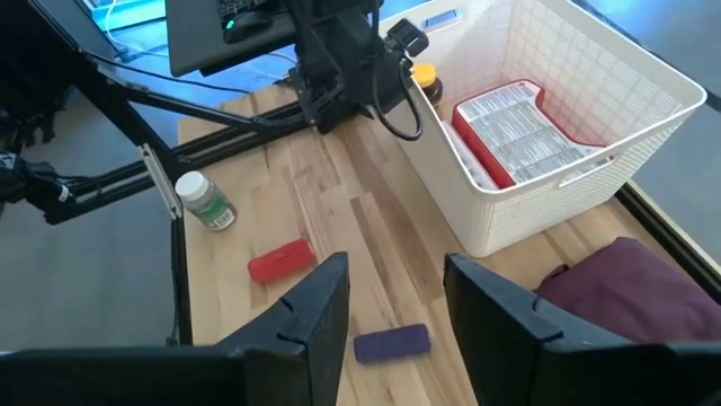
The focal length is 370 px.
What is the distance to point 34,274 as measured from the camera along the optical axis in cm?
177.3

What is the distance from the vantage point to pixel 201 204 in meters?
0.622

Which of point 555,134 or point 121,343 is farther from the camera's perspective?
point 121,343

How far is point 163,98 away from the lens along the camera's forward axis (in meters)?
0.648

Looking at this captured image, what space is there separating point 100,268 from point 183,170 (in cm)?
134.3

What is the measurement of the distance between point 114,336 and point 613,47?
1.891 meters

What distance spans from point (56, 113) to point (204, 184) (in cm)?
275.3

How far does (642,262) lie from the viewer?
0.480 metres

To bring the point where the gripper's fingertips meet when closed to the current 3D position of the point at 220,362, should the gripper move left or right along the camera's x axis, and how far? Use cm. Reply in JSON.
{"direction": "left", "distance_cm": 2.5}

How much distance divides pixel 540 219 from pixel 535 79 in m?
0.296

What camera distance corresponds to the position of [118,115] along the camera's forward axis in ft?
2.091

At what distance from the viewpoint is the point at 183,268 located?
0.661 m

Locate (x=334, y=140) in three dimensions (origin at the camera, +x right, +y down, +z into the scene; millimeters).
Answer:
(-70, -135, 773)

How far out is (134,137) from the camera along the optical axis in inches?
26.72

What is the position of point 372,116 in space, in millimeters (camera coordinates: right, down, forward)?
(11, -189, 788)

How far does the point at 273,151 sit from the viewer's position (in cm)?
78.4

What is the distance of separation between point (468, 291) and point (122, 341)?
183.1 centimetres

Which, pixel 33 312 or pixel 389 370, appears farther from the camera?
pixel 33 312

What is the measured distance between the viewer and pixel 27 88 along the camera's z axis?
2.396 m

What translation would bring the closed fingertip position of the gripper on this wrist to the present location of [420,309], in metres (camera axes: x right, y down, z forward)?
(0.070, 0.141, 0.444)

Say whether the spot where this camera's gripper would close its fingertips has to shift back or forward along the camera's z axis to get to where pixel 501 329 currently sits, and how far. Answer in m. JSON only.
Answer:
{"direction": "back", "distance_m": 0.038}

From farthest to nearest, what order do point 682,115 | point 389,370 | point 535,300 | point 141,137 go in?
point 141,137 > point 389,370 > point 682,115 > point 535,300

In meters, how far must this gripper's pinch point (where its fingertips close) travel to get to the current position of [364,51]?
0.301

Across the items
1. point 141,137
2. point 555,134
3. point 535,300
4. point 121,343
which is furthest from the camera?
point 121,343

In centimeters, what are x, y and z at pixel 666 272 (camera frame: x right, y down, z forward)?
(39.1, 8.9, 47.3)

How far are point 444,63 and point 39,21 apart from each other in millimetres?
625
